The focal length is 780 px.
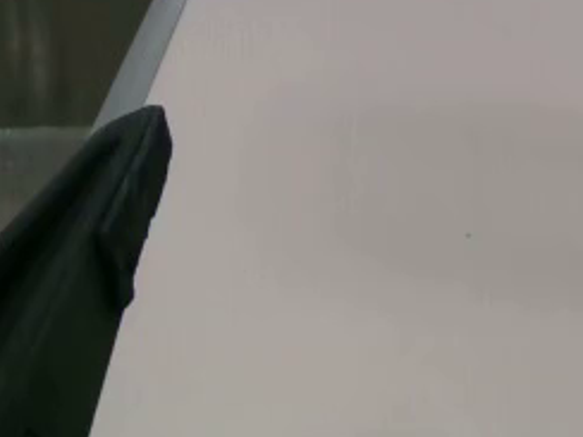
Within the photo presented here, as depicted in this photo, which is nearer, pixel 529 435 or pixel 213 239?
pixel 529 435

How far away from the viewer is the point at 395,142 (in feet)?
1.347

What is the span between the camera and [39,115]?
0.714 metres

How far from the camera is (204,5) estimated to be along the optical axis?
1.741 feet

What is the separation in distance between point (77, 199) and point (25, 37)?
0.611 m

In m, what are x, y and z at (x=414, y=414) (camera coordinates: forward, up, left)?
(0.299, -0.075, -0.047)

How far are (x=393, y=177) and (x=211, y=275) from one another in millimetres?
102

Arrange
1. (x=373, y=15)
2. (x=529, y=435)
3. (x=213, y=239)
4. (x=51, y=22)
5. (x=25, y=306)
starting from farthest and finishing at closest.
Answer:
(x=51, y=22) → (x=373, y=15) → (x=213, y=239) → (x=529, y=435) → (x=25, y=306)

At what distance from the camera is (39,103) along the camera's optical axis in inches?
27.80

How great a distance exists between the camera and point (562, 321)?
31.7 cm

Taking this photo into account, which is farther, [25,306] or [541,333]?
[541,333]

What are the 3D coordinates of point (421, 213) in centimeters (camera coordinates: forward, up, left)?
(37.2, 0.2, -6.2)

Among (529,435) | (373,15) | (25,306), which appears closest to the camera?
(25,306)

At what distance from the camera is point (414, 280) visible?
0.343 metres

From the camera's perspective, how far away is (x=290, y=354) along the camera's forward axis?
12.85 inches

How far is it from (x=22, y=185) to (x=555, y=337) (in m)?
0.507

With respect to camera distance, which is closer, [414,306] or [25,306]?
[25,306]

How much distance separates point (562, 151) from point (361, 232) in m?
0.116

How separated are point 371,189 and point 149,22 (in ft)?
0.726

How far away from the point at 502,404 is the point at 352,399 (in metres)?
0.059

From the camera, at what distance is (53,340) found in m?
0.091

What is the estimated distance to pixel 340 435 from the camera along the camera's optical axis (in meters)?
0.298

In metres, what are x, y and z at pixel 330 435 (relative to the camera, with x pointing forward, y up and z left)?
(0.298, -0.082, -0.015)
